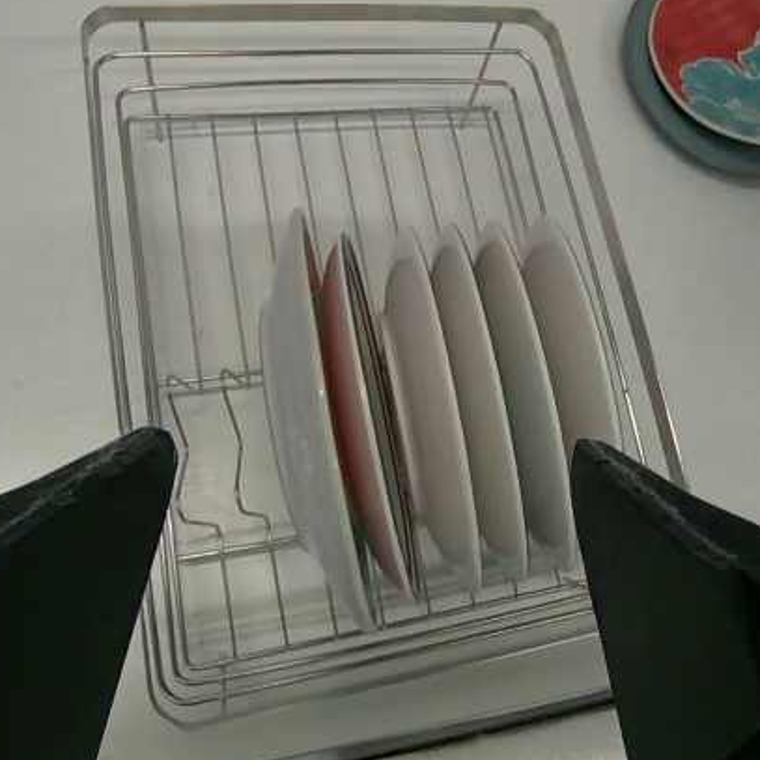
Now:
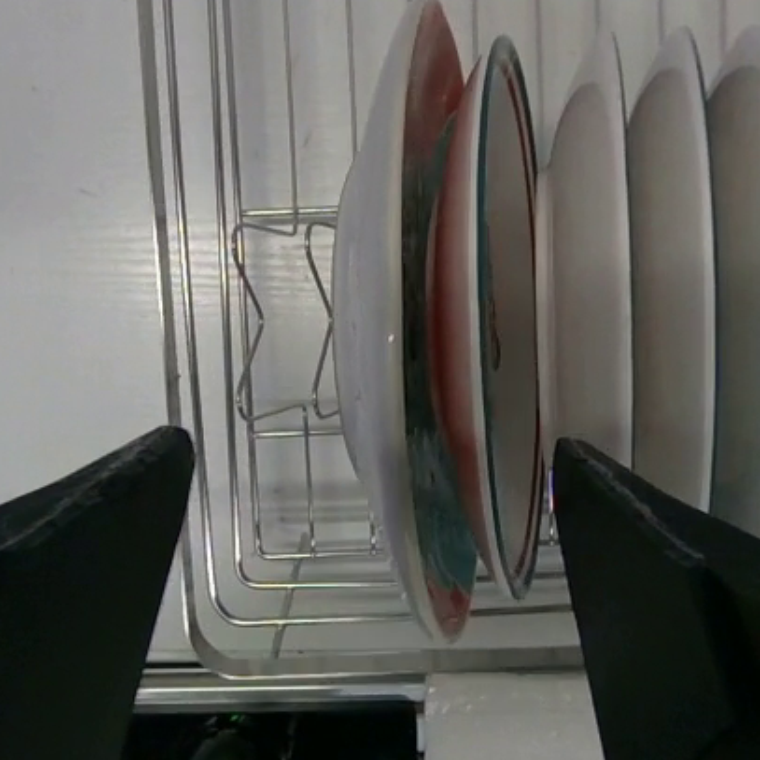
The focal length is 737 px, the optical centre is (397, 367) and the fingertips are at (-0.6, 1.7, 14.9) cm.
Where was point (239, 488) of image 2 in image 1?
[167, 612]
